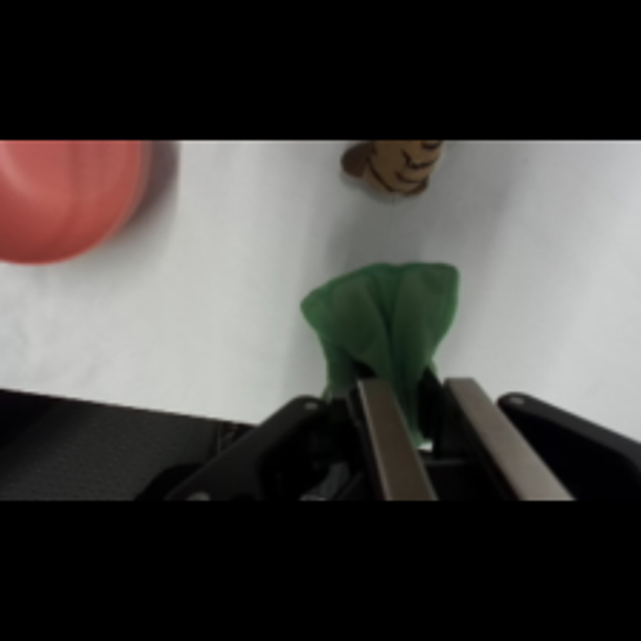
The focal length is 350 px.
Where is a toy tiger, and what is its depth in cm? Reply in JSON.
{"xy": [404, 167], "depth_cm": 21.6}
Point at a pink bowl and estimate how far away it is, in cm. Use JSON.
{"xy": [58, 198], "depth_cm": 26.7}
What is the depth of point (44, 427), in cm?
91.4
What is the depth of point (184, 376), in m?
0.327
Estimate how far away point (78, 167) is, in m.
0.261
